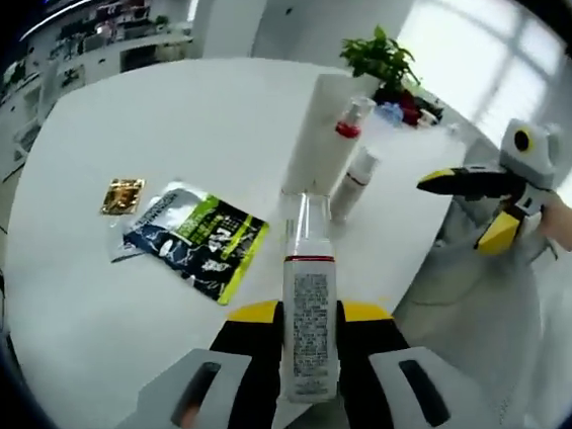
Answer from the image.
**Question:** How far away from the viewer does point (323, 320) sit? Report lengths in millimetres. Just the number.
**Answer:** 98

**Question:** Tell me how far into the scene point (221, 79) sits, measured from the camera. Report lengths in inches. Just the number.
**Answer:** 23.9

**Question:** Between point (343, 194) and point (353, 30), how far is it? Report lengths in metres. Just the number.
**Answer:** 2.651

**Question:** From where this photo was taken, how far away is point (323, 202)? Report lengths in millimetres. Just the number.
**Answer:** 131

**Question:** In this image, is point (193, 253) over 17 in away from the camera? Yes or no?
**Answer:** no

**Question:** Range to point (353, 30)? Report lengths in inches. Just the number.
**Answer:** 67.5

